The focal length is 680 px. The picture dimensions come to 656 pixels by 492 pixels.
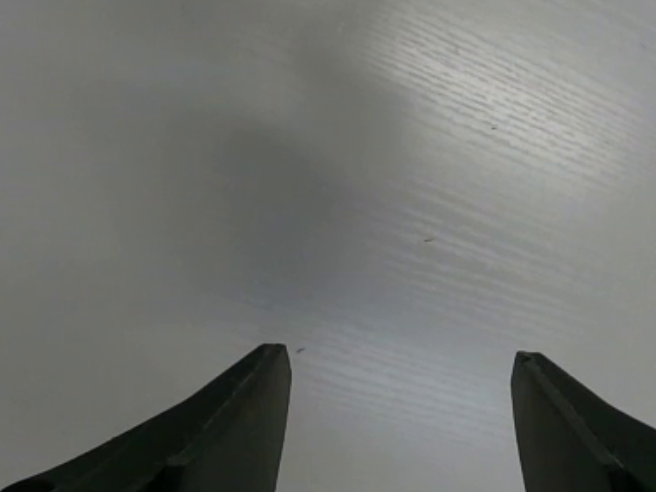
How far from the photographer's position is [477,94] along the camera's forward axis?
242mm

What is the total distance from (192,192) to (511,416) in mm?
158

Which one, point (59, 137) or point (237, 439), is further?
point (59, 137)

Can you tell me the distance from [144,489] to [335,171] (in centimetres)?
18.5

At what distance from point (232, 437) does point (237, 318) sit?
0.542ft

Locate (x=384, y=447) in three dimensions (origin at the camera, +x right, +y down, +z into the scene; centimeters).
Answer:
(2.4, 8.6, 28.5)

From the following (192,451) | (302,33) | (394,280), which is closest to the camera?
(192,451)

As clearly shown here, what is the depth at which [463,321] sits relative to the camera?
0.268m

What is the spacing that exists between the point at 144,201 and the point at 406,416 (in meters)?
0.134

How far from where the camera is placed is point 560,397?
0.347 feet

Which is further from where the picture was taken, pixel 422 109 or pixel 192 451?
pixel 422 109

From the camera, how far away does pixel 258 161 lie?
251mm

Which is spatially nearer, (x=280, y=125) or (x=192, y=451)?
(x=192, y=451)

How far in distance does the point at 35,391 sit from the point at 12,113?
0.354 feet

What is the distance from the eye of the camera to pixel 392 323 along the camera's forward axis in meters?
0.268

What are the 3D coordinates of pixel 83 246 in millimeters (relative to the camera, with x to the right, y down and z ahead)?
(-89, 0, 262)

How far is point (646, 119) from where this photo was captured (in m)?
0.243

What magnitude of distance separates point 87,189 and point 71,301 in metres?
0.044

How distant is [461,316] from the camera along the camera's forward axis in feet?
0.877

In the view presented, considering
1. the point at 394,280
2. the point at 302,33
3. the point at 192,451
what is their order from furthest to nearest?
the point at 394,280, the point at 302,33, the point at 192,451

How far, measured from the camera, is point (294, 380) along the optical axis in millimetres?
276

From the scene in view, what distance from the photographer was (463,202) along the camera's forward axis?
0.833ft

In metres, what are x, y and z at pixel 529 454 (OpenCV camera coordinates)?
(0.038, 0.040, 0.125)
